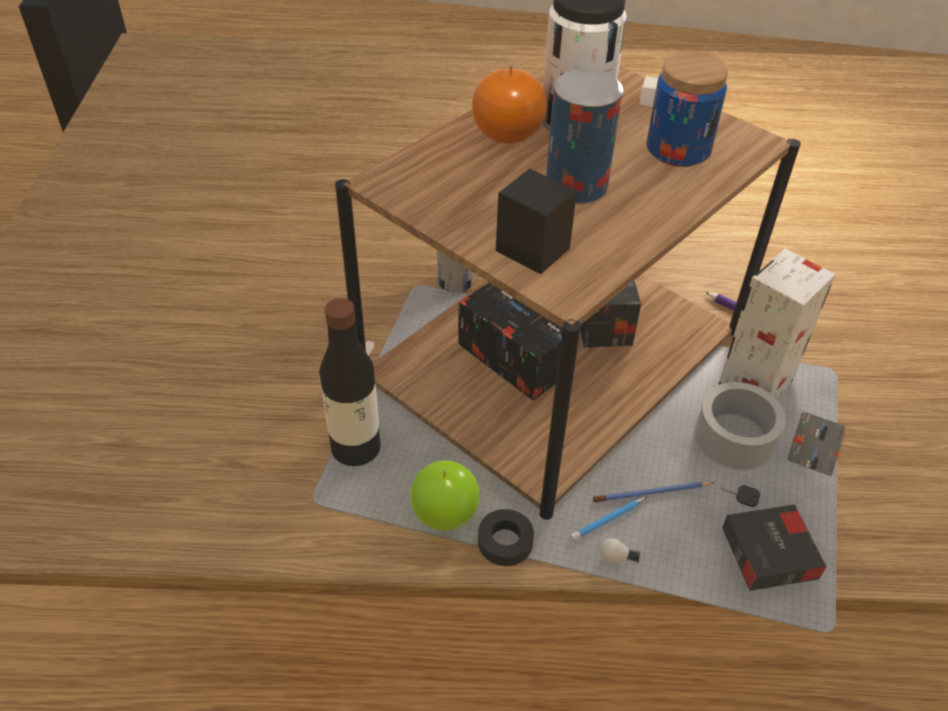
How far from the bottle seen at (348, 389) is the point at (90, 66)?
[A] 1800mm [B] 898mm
A
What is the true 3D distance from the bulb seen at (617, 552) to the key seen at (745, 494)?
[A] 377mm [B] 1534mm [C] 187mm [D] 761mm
C
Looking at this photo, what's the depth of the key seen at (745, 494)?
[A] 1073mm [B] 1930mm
A
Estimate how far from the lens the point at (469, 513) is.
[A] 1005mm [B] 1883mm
A
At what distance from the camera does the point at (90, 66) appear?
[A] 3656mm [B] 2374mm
B
